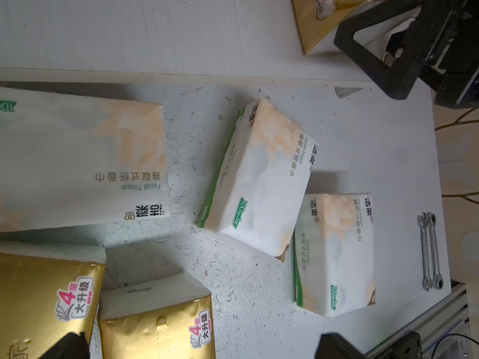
If the white pack located at (261, 180) were pushed toward the left edge of the photo, would it get horizontally farther from the gold tissue pack located at (154, 318)? Answer: No
If the photo is cropped starting at the lower edge, would the gold tissue pack located at (154, 318) be removed before the white pack located at (261, 180)? Answer: Yes
Which side of the white pack located at (261, 180) is the gold tissue pack located at (154, 318) on, right or left? Answer: Left
